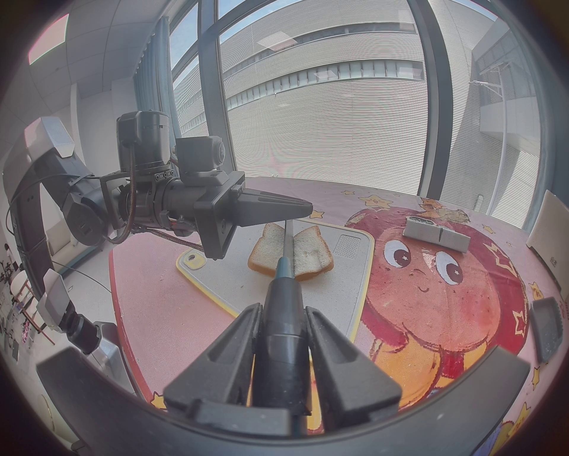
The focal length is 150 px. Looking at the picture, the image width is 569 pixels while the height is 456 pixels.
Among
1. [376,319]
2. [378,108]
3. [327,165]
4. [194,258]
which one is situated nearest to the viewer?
[376,319]

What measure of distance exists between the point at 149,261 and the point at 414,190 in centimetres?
106.3

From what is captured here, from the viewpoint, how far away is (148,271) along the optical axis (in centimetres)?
19.7

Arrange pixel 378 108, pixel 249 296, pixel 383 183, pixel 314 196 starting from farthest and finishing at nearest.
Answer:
pixel 383 183
pixel 378 108
pixel 314 196
pixel 249 296

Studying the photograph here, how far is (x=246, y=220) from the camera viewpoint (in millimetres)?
145

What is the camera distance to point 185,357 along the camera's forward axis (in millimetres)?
99

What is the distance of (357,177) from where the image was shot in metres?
0.824

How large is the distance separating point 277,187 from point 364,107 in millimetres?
660

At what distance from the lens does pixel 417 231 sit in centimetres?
19.8

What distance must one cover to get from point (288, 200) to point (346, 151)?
32.74 inches

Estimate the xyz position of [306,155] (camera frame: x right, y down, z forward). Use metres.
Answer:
(0.143, -0.470, 0.939)

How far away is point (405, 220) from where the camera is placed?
256 mm

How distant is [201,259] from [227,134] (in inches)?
52.55

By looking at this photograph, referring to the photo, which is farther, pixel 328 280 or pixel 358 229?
pixel 358 229

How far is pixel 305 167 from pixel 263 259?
93.8 cm

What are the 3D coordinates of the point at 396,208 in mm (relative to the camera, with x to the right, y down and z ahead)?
(255, -45, 301)

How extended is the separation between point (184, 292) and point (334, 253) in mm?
200

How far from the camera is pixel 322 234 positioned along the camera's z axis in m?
0.238

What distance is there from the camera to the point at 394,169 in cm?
67.9

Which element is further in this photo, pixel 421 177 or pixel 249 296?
pixel 421 177

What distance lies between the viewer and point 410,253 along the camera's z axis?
18.3cm

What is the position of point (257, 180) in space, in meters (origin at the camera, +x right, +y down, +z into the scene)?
(-0.104, -0.186, 0.587)

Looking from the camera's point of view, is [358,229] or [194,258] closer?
[194,258]
